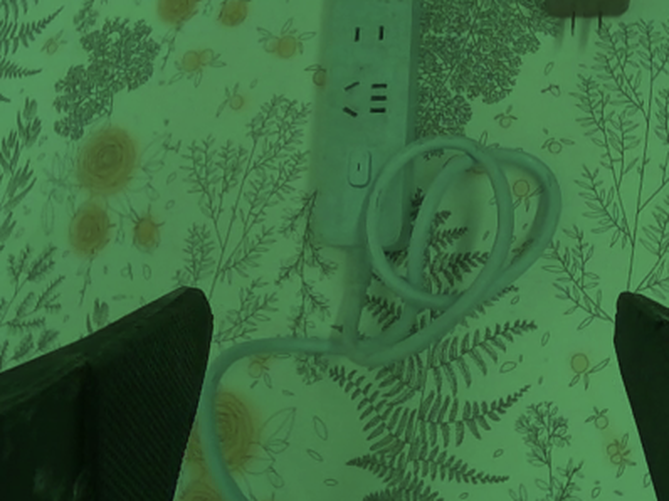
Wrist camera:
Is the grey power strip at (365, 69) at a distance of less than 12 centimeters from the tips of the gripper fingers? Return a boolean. False
